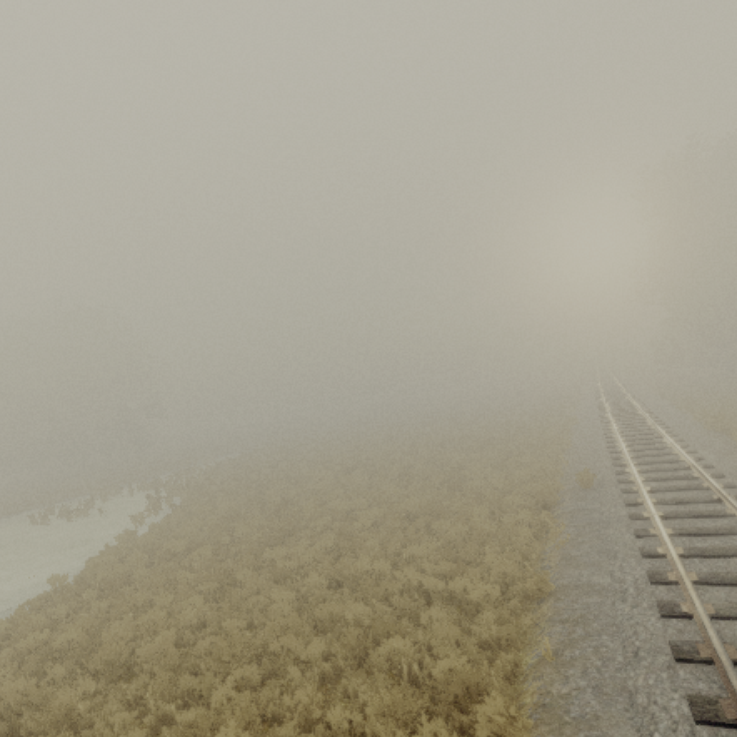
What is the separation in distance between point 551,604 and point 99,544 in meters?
18.9

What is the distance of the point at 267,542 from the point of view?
15823 mm

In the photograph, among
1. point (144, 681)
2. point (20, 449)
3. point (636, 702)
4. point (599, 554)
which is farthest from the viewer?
point (20, 449)

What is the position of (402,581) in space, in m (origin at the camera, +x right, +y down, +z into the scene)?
(0.65, 4.51, 11.21)

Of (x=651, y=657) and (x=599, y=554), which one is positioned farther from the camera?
(x=599, y=554)

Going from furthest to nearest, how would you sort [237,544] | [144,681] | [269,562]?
[237,544] > [269,562] > [144,681]

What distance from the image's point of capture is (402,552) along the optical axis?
45.7ft

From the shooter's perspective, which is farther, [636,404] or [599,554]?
[636,404]

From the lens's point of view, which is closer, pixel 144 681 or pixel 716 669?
pixel 716 669

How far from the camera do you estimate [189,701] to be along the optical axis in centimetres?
792

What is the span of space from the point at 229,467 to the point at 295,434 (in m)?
20.0

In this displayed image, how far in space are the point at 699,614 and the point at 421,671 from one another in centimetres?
399

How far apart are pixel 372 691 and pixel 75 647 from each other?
655 cm

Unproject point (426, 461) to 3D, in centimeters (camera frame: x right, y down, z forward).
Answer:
(262, 460, 2621)

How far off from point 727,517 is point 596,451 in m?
10.1

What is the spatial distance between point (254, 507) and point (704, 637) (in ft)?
53.0

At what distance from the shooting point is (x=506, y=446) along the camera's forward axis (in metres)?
27.4

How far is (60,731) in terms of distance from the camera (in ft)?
24.5

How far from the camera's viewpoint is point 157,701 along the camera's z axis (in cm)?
783

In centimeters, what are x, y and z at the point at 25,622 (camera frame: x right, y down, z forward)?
(-777, 580, 1105)
